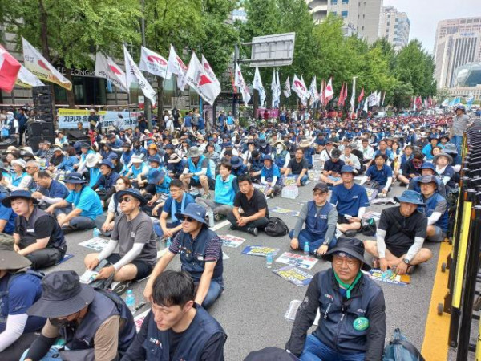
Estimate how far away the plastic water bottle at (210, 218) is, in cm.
764.6
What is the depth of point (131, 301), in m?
4.652
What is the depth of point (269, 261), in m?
5.857
